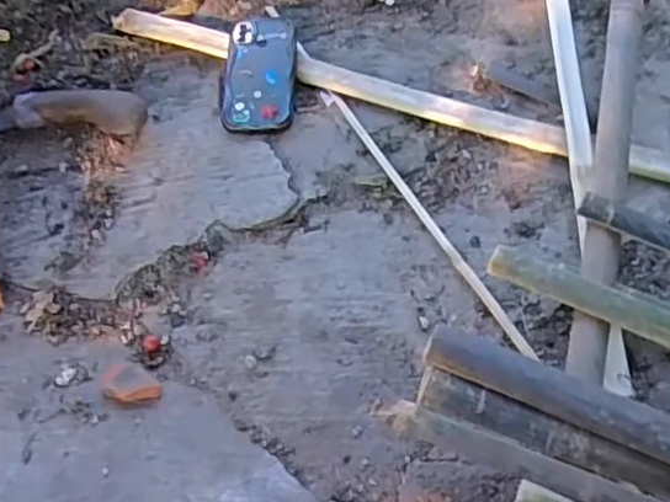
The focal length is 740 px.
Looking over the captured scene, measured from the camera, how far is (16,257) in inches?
30.36

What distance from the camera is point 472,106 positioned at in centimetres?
85.0

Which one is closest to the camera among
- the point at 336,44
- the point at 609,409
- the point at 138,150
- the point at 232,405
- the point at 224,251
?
the point at 609,409

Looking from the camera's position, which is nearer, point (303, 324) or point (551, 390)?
point (551, 390)

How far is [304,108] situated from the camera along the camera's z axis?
87.9 centimetres

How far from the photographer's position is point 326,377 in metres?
0.677

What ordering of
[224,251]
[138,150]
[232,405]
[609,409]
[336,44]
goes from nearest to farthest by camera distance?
[609,409]
[232,405]
[224,251]
[138,150]
[336,44]

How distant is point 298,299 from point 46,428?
0.253m

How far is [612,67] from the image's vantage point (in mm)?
763

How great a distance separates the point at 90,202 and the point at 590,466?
56.5 cm

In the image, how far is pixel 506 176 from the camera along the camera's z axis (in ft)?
2.683

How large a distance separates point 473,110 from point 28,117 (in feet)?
1.667

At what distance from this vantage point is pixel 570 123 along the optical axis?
81.2cm

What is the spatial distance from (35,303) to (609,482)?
544 mm

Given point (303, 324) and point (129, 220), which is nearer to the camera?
point (303, 324)

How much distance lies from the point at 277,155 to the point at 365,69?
17.5 centimetres

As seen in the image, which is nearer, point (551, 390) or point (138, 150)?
point (551, 390)

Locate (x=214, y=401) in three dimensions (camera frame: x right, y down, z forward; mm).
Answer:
(-108, 136, 669)

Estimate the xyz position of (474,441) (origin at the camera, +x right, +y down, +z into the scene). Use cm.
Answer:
(10.5, 14.3, 55.7)

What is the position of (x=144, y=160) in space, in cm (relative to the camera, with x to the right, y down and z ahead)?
(-21.5, -10.2, 84.2)

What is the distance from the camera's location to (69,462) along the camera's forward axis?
2.050ft

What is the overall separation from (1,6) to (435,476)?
2.660ft

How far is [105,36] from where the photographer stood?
3.125 feet
